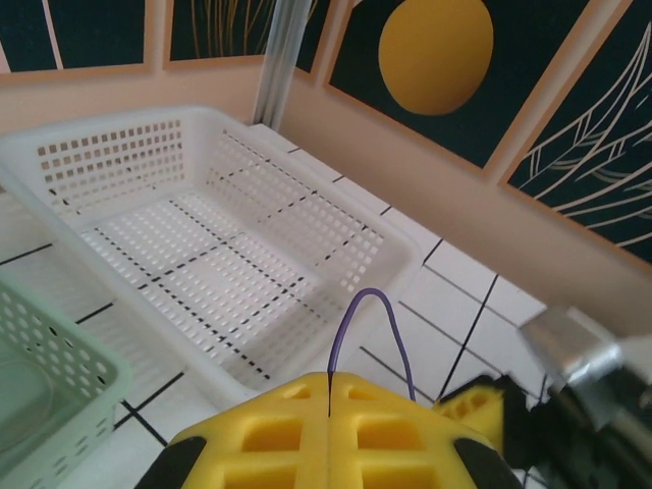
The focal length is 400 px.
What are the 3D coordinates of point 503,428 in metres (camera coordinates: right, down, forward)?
(0.109, 0.110, 0.243)

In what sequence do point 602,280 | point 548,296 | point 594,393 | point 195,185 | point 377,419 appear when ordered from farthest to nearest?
1. point 548,296
2. point 602,280
3. point 195,185
4. point 594,393
5. point 377,419

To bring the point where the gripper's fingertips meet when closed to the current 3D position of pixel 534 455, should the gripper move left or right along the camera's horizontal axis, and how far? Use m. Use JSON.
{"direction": "right", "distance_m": 0.131}

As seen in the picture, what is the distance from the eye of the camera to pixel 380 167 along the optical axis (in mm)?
728

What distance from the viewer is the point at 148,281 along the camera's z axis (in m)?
0.409

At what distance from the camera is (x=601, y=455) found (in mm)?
192

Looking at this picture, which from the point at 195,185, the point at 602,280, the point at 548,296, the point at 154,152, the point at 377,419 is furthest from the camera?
the point at 548,296

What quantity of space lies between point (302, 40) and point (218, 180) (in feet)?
1.140

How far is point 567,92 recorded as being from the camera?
21.07 inches

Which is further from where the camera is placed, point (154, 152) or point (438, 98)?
point (438, 98)

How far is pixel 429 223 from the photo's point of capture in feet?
2.345

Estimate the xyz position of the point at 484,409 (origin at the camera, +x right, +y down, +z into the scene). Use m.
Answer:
(0.094, 0.095, 0.235)

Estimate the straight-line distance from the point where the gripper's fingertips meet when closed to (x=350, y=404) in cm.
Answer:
1.9

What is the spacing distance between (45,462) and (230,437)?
210 mm

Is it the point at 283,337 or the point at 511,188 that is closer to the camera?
the point at 283,337

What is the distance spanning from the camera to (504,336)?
0.521 m

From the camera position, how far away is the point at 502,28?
0.546m

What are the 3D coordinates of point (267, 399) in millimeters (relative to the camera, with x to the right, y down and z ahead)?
(-11, 30, 78)

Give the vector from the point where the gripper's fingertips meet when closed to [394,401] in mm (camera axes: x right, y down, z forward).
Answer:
(12, -5, -17)

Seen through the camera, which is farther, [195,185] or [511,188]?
[511,188]

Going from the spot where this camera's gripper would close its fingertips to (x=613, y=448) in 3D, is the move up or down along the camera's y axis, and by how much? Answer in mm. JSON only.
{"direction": "down", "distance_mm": 63}

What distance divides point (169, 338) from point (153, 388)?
108 millimetres

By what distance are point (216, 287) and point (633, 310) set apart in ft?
1.968

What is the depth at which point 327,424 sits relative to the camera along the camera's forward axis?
69mm

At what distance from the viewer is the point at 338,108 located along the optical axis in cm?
72.8

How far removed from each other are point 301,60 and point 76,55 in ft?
1.256

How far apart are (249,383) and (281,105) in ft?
1.903
